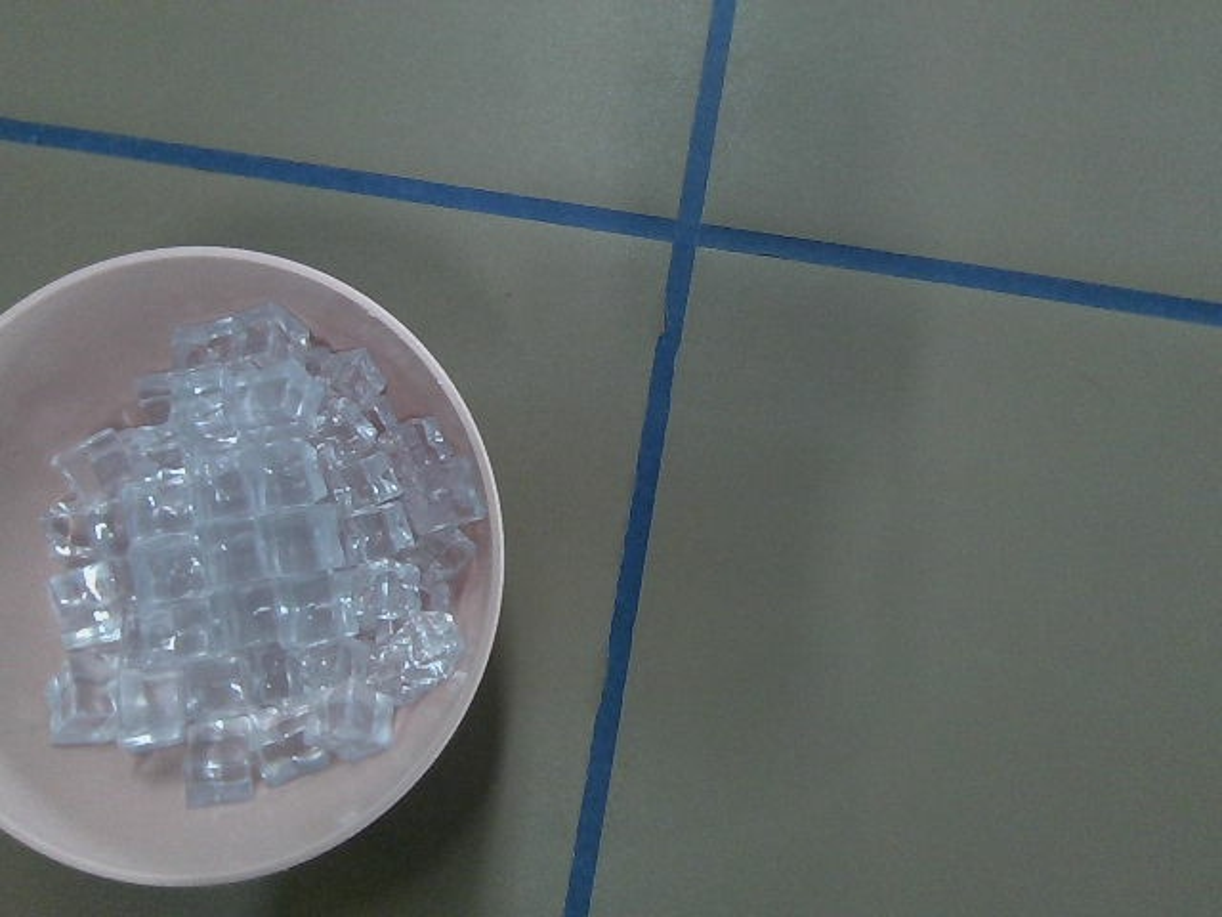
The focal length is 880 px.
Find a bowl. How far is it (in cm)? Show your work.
Location: (104, 810)
Endpoints: (252, 253), (252, 875)
Apparent size = 875 - 253 = 622 px
Actual size ≈ 19.7 cm
Distance = focal length * actual size / apparent size = 880 * 19.7 / 622 = 27.9 cm
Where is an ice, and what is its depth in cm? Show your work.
Location: (218, 768)
Endpoints: (218, 719), (218, 803)
Apparent size = 803 - 719 = 84 px
Actual size ≈ 2.9 cm
Distance = focal length * actual size / apparent size = 880 * 2.9 / 84 = 30.4 cm
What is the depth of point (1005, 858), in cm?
36.4
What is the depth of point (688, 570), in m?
0.373
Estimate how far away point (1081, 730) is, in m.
0.367
